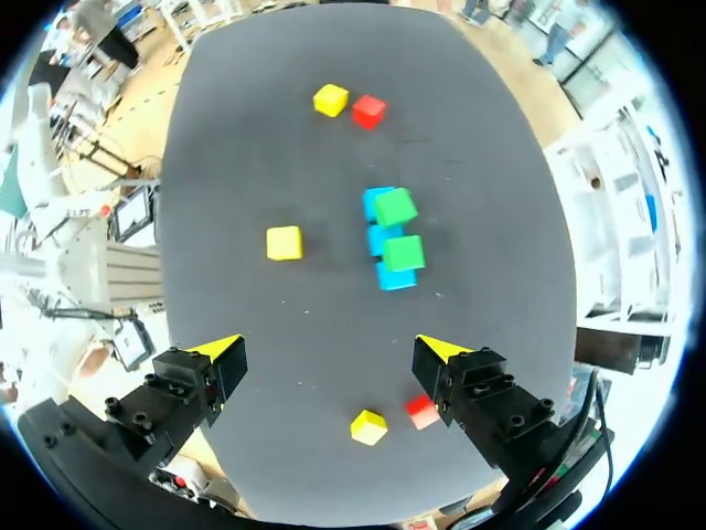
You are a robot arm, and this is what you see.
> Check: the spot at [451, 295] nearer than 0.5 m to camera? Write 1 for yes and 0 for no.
1
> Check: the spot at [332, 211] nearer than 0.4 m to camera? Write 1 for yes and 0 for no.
1
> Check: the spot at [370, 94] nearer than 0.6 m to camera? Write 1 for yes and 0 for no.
1
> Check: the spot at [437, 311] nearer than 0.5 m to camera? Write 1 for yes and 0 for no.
1
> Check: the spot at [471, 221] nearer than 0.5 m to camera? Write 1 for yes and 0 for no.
1
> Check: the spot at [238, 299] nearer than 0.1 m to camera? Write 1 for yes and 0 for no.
0
